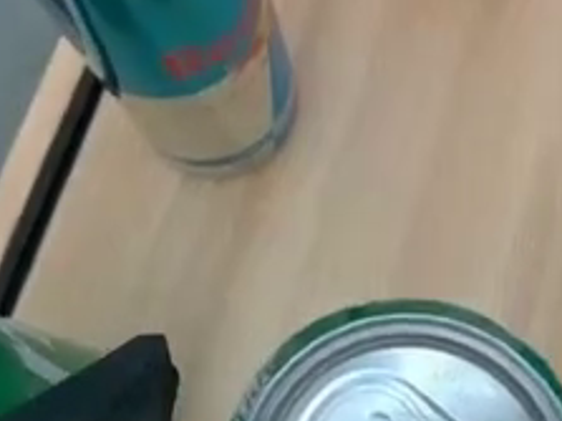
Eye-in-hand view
Find the distance between the surface at column 97, row 397 and the camera. Answer in mm. Format: JSON
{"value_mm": 86}
distance from camera to the surface at column 56, row 263? Answer in mm. Format: JSON
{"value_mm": 269}
Distance from the surface at column 364, row 139 to the surface at column 56, row 263? Answer in mm. Format: JSON
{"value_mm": 108}
what's the real distance the surface at column 114, row 215 to the surface at column 306, row 255
Answer in mm. Format: JSON
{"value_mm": 65}
Is the surface at column 525, row 220 less than 100 mm away from where the picture was taken? Format: JSON
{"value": false}
How far from the camera would you say the surface at column 107, row 71 is? Answer in mm. Format: JSON
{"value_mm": 201}
Let me know the depth of the surface at column 364, row 139. Answer in mm. Format: JSON
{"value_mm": 270}
